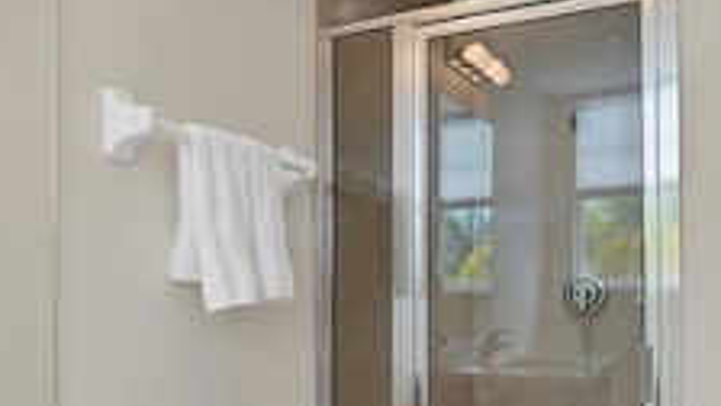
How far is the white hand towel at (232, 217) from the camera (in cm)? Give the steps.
Edges: (207, 125), (225, 311)
Physical size ≈ 37.6 cm
Size in the image = √((225 - 207)² + (311 - 125)²) = 187 px
Focal length ≈ 760 px
Depth = focal length · physical size / size in the image = 760 · 37.6 / 187 = 152.8 cm
